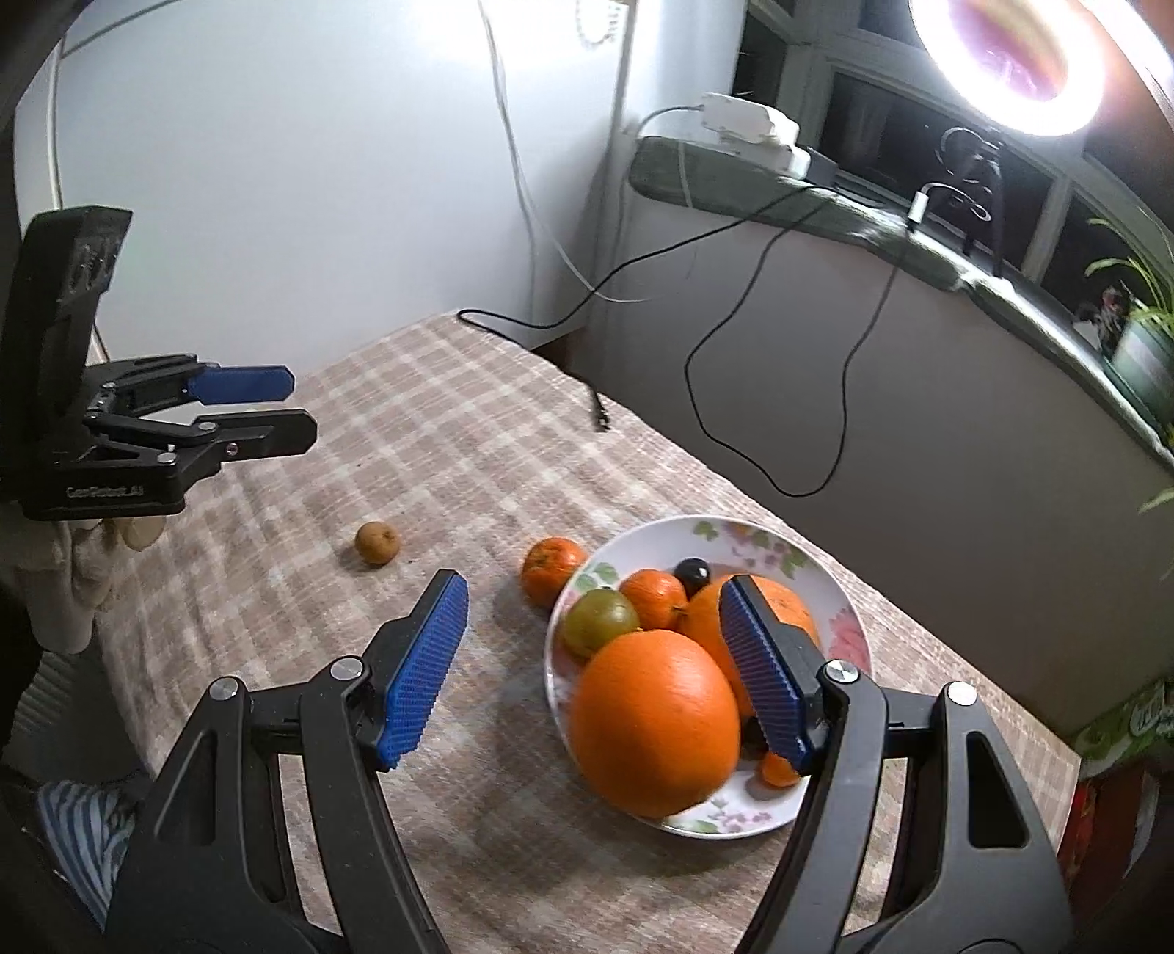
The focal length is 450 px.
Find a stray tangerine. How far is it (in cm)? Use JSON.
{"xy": [552, 571], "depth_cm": 22.8}
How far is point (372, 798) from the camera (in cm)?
4.5
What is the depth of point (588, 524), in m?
0.29
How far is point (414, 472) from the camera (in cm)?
30.5
